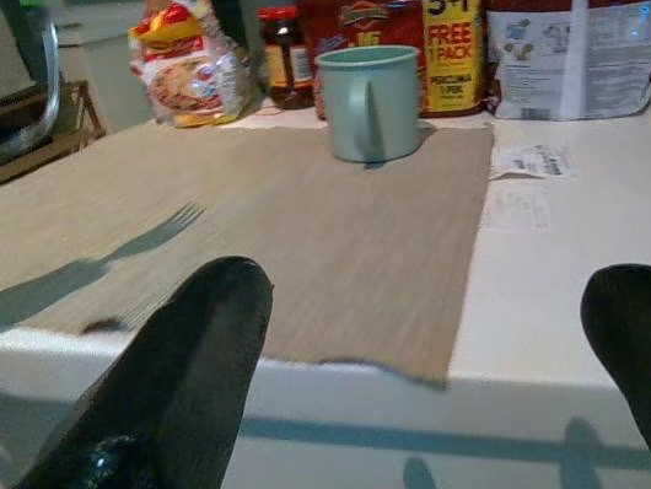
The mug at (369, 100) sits 14.9 in from the camera.
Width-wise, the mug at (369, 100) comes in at 3.0 in.
